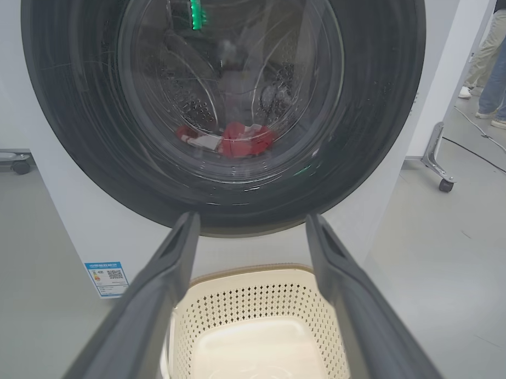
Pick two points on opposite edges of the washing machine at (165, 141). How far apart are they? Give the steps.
Physical size ≈ 53.9 cm
Edges: (28, 141), (408, 141)
Apparent size = 408 - 28 = 380 px
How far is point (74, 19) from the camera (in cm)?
26.4
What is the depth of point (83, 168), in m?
0.34
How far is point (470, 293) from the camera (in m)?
0.62
